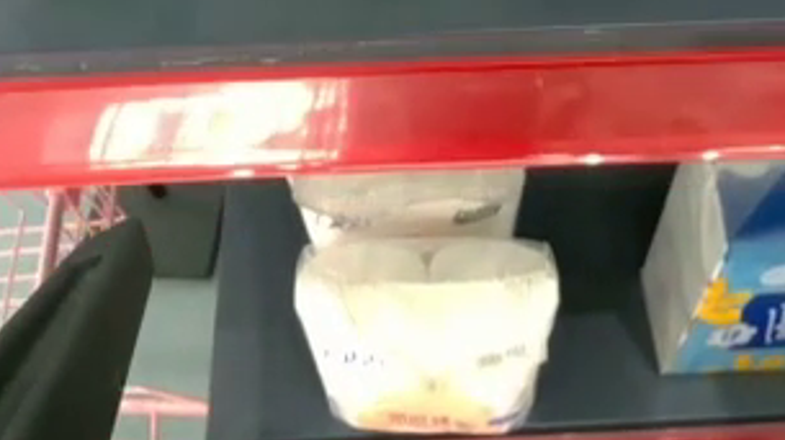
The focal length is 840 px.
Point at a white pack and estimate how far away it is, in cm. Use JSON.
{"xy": [428, 312], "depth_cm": 51.6}
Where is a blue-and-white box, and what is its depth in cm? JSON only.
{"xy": [747, 209], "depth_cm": 48.6}
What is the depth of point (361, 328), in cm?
51.8
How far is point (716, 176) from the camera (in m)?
0.498
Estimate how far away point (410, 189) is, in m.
0.533
